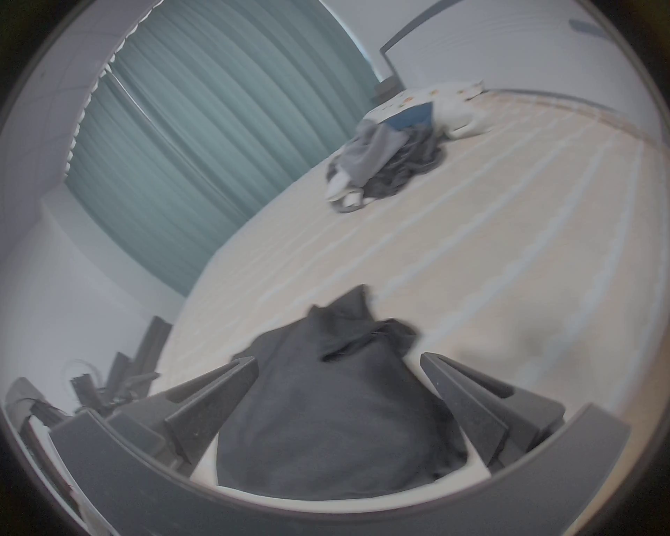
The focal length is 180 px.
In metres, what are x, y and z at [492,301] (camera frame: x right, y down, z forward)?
(0.144, 0.030, 0.131)

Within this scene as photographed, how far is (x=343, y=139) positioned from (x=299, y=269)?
1.47 metres

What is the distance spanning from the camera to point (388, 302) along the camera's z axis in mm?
201

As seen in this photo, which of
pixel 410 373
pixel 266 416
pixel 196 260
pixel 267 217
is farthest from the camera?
pixel 196 260

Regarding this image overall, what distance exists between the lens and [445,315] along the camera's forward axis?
15.3 cm

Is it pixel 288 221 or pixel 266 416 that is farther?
pixel 288 221

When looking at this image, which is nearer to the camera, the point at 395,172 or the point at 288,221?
the point at 395,172

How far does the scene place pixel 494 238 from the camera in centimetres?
16.1

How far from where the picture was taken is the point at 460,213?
0.21 metres

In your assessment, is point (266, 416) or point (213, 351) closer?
point (266, 416)

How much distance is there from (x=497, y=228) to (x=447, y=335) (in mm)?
141

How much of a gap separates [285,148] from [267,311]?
148.4 centimetres

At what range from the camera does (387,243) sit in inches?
10.25

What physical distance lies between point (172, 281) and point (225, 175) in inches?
65.73

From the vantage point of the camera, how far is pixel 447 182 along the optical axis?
262mm

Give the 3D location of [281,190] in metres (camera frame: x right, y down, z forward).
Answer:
(-0.485, -0.712, 1.532)

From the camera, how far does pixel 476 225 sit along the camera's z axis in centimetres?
18.5

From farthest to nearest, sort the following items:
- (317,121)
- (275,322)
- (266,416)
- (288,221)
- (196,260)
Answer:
(196,260), (317,121), (288,221), (275,322), (266,416)

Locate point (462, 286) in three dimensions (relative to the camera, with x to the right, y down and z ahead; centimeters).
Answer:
(12.8, 1.8, 15.8)

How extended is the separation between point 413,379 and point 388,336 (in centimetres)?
4.5

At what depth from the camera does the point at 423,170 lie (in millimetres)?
314

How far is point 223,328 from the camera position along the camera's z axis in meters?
0.41

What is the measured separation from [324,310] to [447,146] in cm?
46.0
